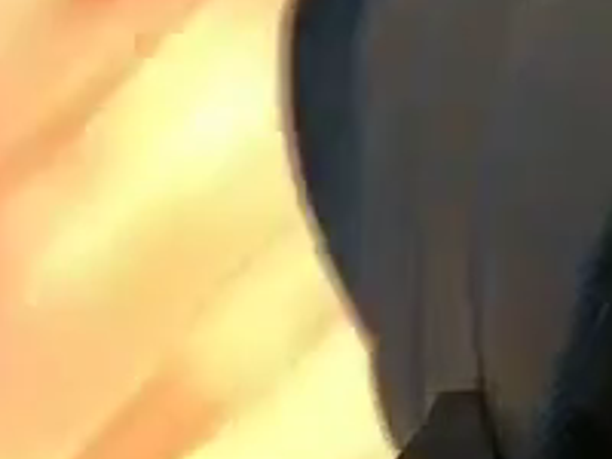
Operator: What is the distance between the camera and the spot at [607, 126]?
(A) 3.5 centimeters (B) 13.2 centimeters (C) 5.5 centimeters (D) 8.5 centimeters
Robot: (D) 8.5 centimeters
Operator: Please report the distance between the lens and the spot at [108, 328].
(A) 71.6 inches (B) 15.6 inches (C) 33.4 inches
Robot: (B) 15.6 inches
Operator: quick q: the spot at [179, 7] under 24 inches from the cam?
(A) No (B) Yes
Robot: (B) Yes
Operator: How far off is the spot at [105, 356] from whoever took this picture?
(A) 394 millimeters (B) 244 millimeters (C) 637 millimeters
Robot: (A) 394 millimeters
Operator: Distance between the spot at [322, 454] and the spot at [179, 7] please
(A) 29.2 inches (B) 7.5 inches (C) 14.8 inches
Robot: (B) 7.5 inches
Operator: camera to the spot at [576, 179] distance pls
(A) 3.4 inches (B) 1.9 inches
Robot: (A) 3.4 inches
